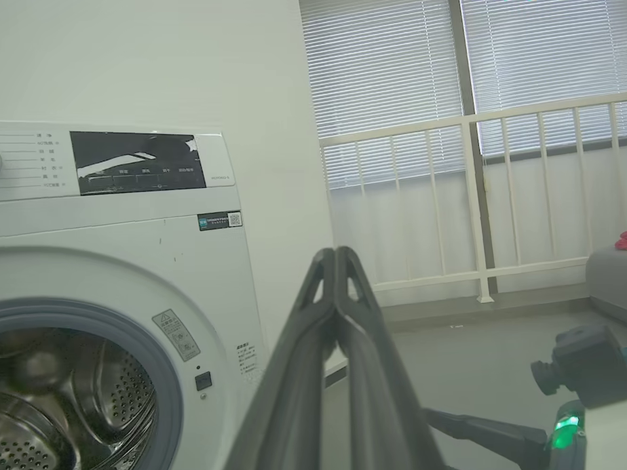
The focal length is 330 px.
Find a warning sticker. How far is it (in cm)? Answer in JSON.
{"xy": [166, 319], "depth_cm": 46.2}
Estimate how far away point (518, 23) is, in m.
1.671
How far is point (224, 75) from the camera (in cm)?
108.8
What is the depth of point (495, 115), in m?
1.673
